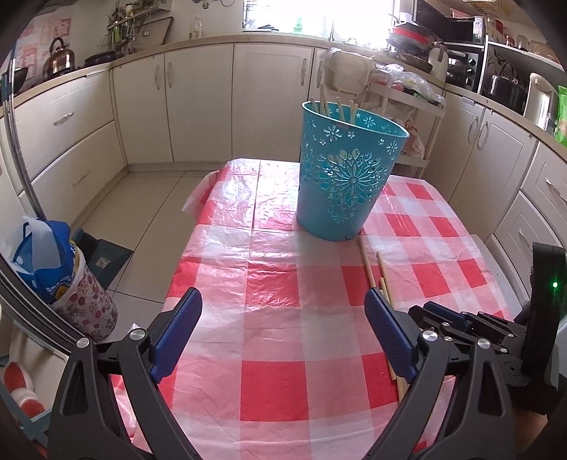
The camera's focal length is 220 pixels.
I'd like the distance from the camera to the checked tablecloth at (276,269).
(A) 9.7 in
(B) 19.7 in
(A) 9.7 in
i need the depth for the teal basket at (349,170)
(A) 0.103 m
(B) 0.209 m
(B) 0.209 m
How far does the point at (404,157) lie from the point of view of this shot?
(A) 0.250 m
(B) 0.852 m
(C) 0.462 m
(B) 0.852 m
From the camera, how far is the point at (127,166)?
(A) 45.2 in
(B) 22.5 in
(A) 45.2 in
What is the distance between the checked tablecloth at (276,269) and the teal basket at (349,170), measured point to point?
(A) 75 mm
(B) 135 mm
(B) 135 mm
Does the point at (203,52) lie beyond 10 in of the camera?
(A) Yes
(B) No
(A) Yes
